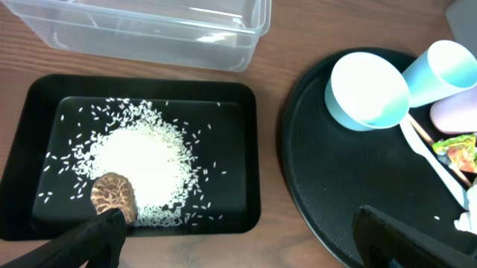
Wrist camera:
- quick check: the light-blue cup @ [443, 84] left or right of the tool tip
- right
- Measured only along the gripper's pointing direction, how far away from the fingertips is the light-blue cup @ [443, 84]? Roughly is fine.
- 0.24 m
